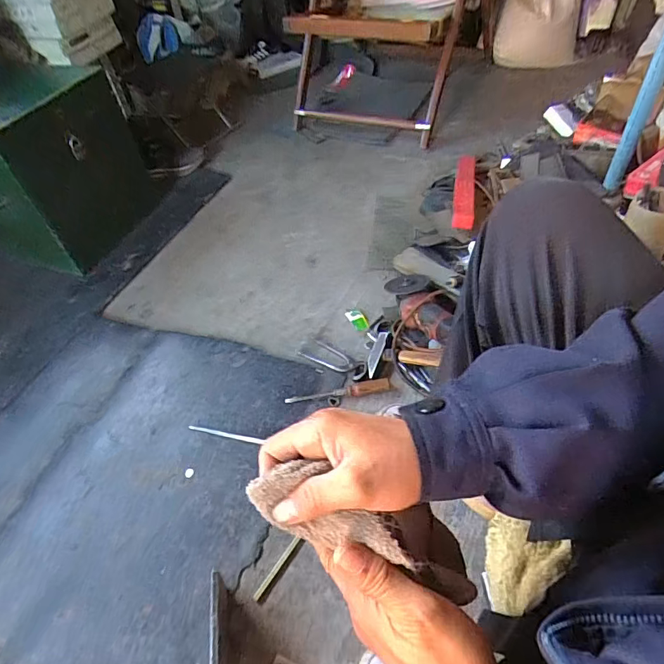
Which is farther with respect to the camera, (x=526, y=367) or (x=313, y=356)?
(x=313, y=356)

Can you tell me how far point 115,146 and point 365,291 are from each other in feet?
2.241

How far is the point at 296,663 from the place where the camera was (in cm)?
60.8

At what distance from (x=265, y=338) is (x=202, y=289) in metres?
0.228

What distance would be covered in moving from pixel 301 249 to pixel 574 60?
0.974 m

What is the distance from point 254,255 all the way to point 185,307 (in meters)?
0.228

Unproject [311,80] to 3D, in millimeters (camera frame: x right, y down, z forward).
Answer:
(-63, -765, 1346)

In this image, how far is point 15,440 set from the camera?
84.3 centimetres

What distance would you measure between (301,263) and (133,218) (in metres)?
0.452

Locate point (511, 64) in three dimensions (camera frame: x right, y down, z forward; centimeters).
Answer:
(51.1, -76.0, 126.2)

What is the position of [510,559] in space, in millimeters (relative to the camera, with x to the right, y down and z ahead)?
(177, 226, 441)

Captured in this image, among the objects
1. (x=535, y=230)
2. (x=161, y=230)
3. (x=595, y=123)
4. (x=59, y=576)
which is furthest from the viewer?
(x=161, y=230)

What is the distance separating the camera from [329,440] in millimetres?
298

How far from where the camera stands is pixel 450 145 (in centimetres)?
130.6

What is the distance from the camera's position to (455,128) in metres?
1.288

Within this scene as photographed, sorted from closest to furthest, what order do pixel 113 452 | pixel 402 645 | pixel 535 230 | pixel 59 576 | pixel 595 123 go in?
1. pixel 402 645
2. pixel 535 230
3. pixel 59 576
4. pixel 113 452
5. pixel 595 123

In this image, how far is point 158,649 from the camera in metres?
0.619

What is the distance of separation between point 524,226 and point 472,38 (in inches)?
37.63

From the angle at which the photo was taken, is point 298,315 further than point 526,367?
Yes

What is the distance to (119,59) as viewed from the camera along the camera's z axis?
125.3 centimetres

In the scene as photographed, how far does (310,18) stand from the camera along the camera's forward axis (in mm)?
916

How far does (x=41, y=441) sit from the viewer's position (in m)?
0.837

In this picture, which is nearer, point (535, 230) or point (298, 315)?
point (535, 230)
